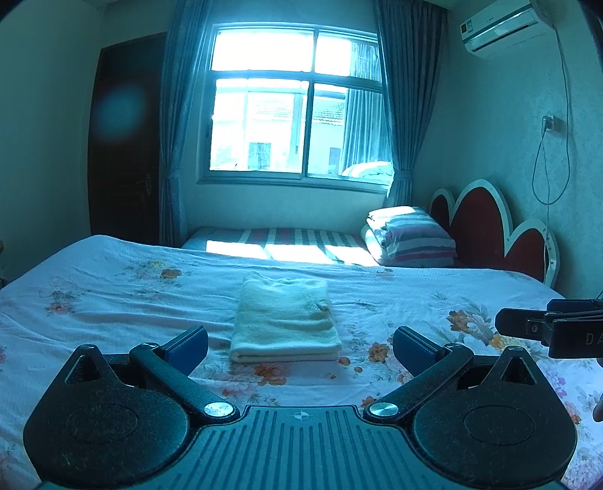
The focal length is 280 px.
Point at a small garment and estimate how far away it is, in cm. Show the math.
Location: (283, 320)
Endpoints: (235, 316), (334, 326)
Apparent size = sqrt((334 - 235)^2 + (326 - 316)^2) = 100 px
True size: about 17.1 cm
Depth = focal length * true size / apparent size = 280 * 17.1 / 100 = 47.9 cm
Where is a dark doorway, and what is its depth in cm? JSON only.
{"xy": [124, 116], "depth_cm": 195.3}
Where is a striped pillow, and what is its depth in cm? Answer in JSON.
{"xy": [411, 239], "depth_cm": 164.4}
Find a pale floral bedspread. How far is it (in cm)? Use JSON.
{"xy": [109, 293], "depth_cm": 57.6}
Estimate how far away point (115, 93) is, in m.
1.868
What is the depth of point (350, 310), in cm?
61.9
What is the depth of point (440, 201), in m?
2.113
